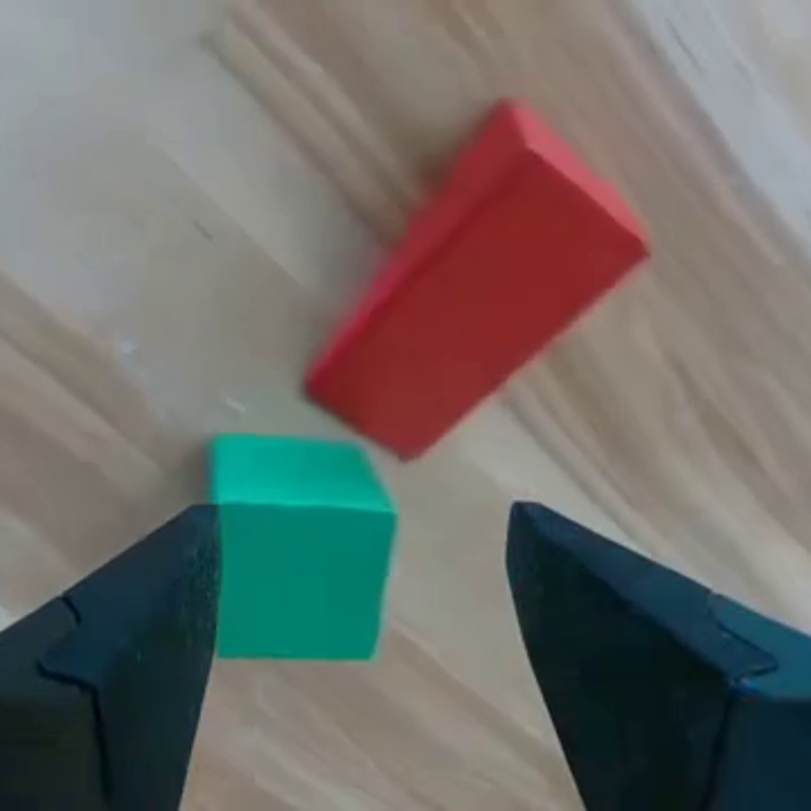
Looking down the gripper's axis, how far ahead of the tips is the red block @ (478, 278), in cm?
3.0 cm

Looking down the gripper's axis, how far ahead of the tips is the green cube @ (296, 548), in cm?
0.8 cm

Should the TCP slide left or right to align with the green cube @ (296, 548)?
left

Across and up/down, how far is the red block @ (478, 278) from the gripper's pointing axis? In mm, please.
19 mm right, 32 mm up

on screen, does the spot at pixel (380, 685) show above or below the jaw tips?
below

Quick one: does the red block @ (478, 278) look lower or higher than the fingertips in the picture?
higher

